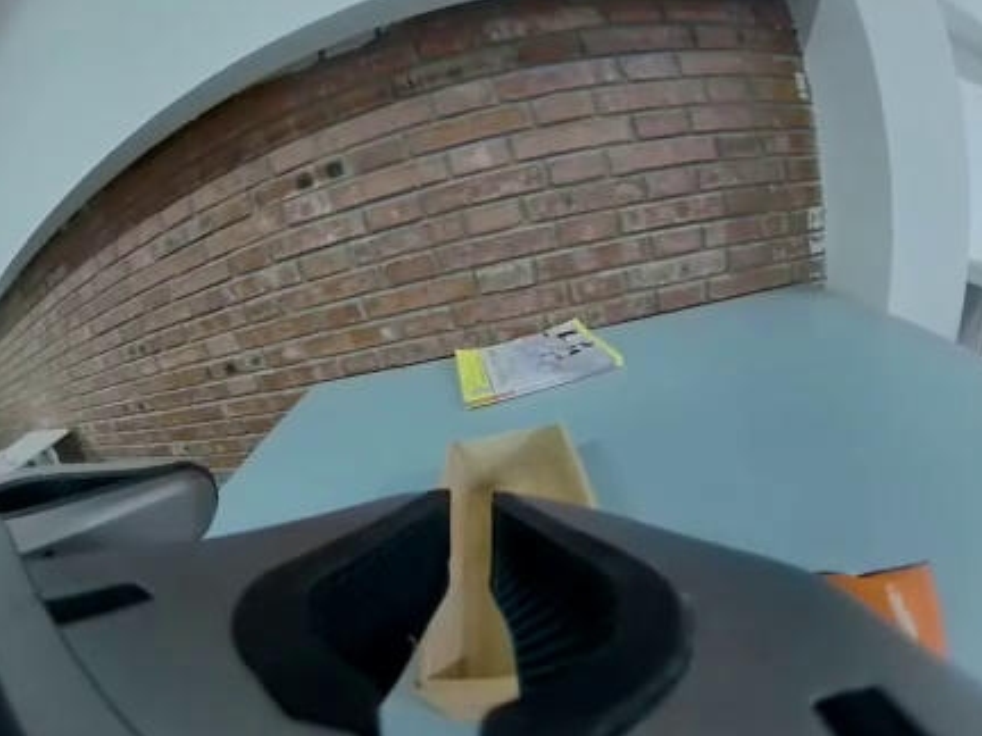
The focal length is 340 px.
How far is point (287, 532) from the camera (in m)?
0.069
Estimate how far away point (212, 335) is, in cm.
75.7
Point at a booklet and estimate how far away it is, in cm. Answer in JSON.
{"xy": [544, 360], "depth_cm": 58.4}
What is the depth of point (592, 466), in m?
0.351
